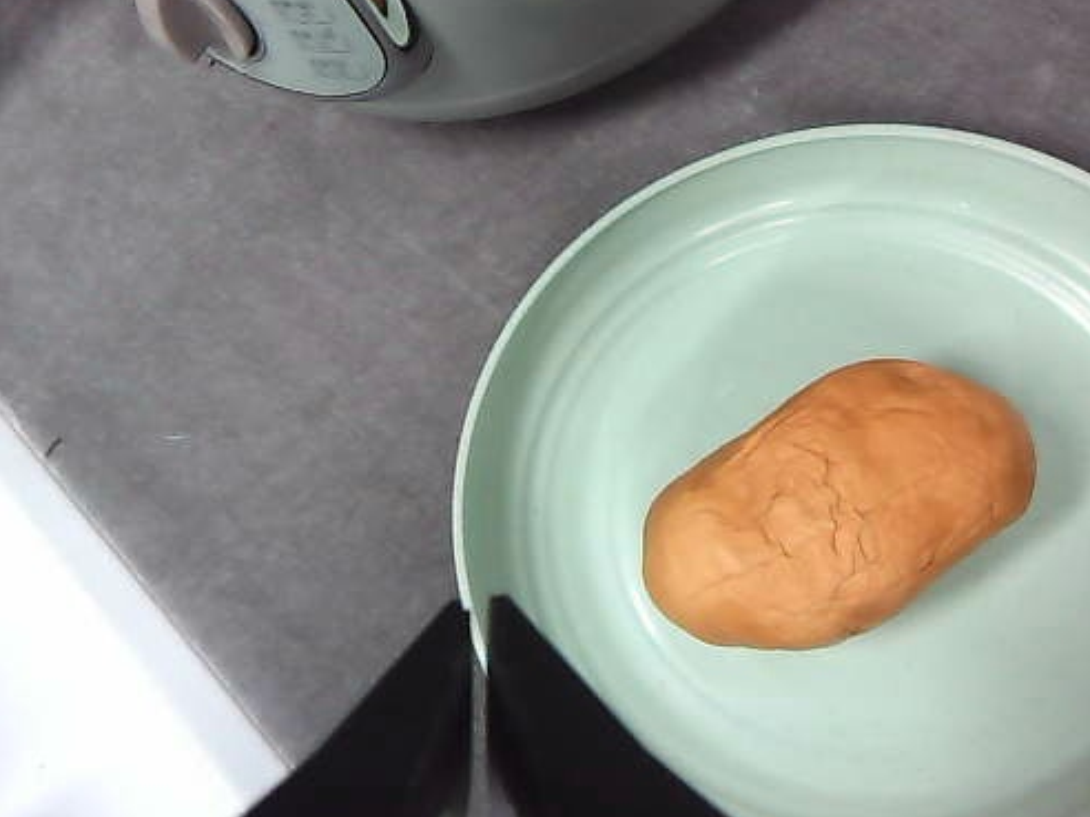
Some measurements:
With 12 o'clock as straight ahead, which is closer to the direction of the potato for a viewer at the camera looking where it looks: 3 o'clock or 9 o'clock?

3 o'clock

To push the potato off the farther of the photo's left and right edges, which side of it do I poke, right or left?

right

